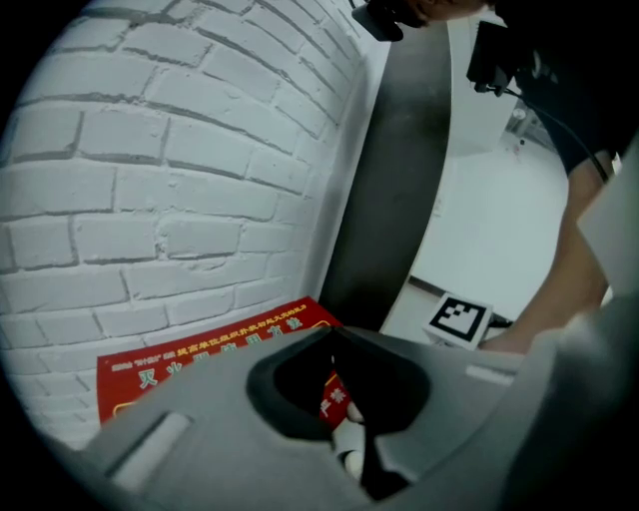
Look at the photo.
Of the spot at column 250, row 141 and the spot at column 278, row 157, which sits deeper in the scene? Tell me briefly.
=> It's the spot at column 278, row 157.
Tell me if the spot at column 326, row 151 is nearer to the camera than 12 centimeters.
=> Nope.
Which is closer to the camera if you compare the spot at column 198, row 186 and the spot at column 233, row 317? Tell me briefly.
=> The nearer one is the spot at column 198, row 186.
Compare the depth of the spot at column 364, row 160 and the spot at column 327, row 303. Which is farther? Tell me briefly.
=> The spot at column 327, row 303 is farther.
